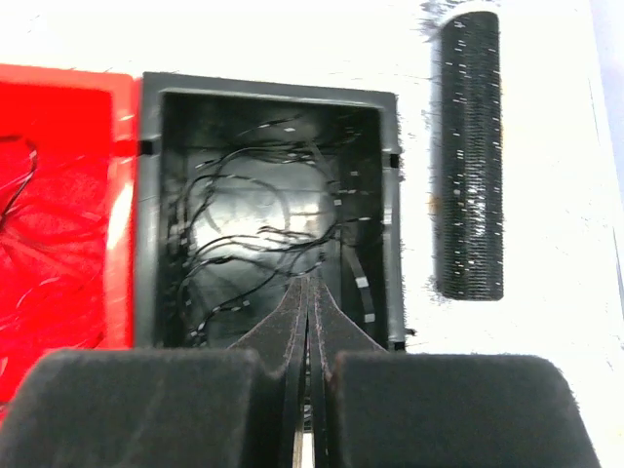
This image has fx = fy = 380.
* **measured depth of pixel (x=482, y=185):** 24.2 cm.
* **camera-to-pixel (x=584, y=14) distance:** 32.1 cm.
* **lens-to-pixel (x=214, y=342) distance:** 23.4 cm.
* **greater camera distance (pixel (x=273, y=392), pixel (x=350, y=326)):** Pixel (x=350, y=326).
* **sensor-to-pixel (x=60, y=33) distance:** 23.3 cm.
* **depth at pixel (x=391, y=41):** 27.6 cm.
